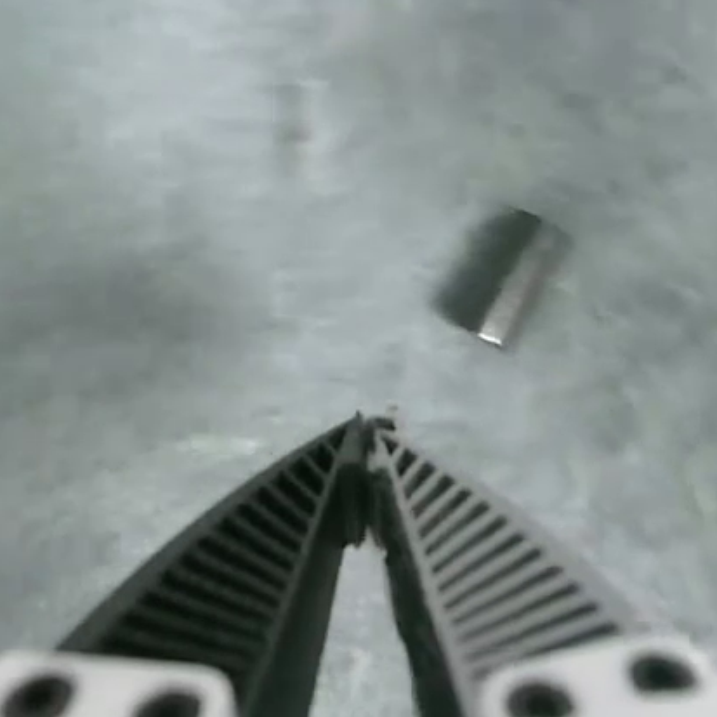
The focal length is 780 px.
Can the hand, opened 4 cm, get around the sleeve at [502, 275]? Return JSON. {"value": true}
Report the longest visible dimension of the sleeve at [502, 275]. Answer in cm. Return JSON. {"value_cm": 3.5}
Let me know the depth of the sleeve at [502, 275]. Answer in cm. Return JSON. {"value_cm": 20.6}
